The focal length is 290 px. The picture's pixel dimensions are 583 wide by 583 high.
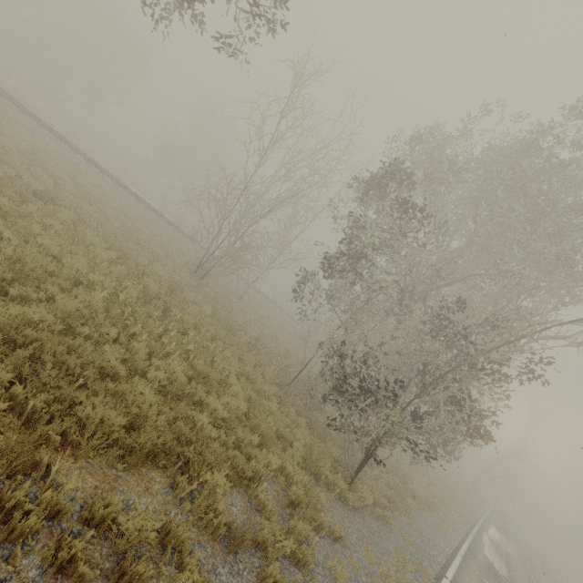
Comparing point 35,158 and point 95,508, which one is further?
point 35,158

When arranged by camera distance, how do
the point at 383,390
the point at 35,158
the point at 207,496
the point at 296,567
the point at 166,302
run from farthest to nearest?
the point at 35,158 > the point at 166,302 > the point at 383,390 > the point at 296,567 > the point at 207,496

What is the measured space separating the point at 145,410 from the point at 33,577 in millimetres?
2508

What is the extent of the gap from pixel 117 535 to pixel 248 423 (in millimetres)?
4577

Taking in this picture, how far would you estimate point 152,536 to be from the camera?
10.9ft

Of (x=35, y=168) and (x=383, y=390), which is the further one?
(x=35, y=168)

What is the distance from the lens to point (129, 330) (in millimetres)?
7000

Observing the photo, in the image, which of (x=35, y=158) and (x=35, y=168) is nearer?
(x=35, y=168)

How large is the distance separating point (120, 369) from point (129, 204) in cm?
1965

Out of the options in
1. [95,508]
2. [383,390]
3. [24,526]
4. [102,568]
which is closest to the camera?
[24,526]

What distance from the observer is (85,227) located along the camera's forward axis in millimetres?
9977

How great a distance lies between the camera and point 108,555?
3.28 m

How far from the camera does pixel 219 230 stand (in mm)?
17938

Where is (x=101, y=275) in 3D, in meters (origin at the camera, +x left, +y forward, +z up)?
(4.99, 7.66, 0.42)

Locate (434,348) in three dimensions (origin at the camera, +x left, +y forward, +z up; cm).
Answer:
(-484, 990, -193)

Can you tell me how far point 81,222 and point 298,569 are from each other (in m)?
12.5

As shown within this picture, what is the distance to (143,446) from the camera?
4.38 metres

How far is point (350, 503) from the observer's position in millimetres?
8508

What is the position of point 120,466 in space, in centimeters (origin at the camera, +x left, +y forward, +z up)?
(249, 424, -255)

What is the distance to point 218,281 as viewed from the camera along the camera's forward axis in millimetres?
23562

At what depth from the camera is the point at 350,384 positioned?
34.6 ft
